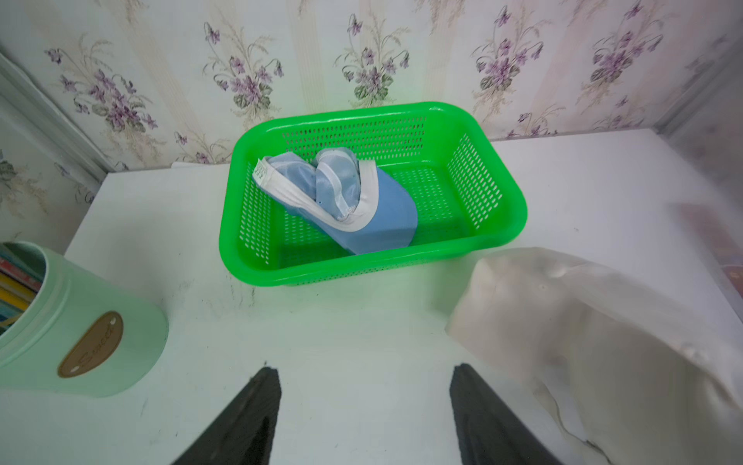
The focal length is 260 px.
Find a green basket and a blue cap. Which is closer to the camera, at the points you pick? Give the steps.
Green basket: pixel (519, 202), depth ≈ 32.6 cm
Blue cap: pixel (362, 209), depth ≈ 41.8 cm
Depths: 32.6 < 41.8
Closer to the camera: green basket
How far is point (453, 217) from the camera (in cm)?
43.1
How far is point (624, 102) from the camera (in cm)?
54.8
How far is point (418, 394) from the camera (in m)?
0.301
